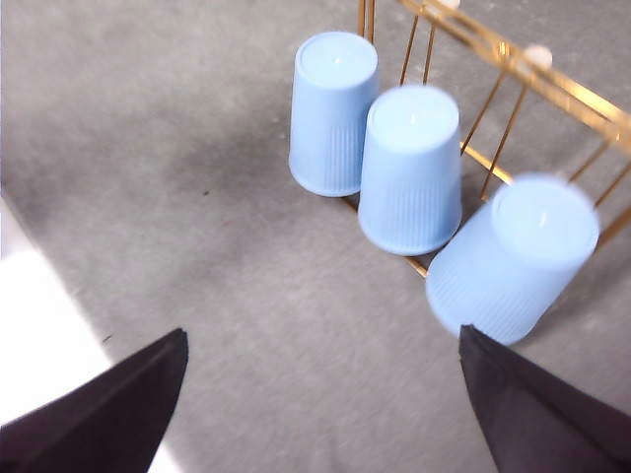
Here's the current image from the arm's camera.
After going 10 in forward, am I still short of the cups at (333,98)?
Options: Yes | No
Answer:
No
Does the rack at (553,84) lie left or right of the jaws?
Options: left | right
Answer:
right
Report the distance the rack at (553,84) lies ahead of the fingertips along the gripper's heading.
Options: 17.6 in | 6.9 in | 4.4 in | 11.0 in
Answer:
6.9 in
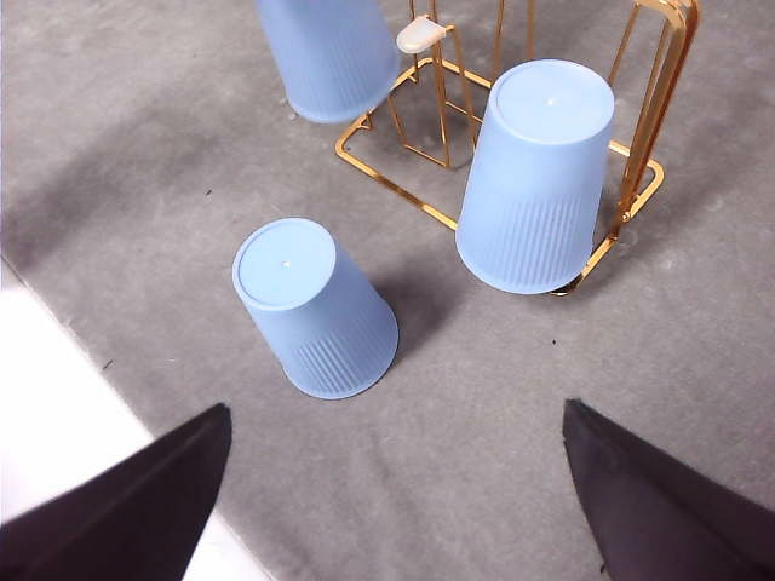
Does the white strip at (61,412) lie left or right of the jaws?
Options: left | right
Answer:
left
Report the distance the white strip at (61,412) lies ahead of the fingertips along the gripper's heading.
Options: 8.8 in | 4.4 in
Answer:
8.8 in
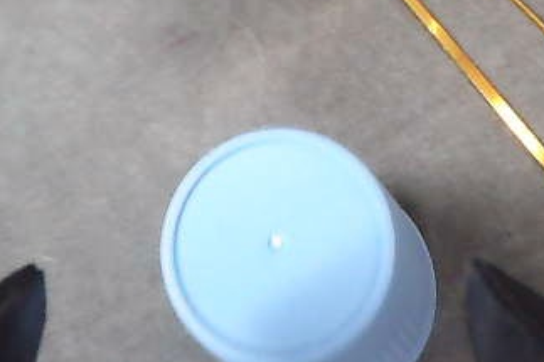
Report the distance the top cup at (297,260) lies ahead of the fingertips along the gripper's heading.
Options: 1.9 in | 1.3 in
Answer:
1.9 in
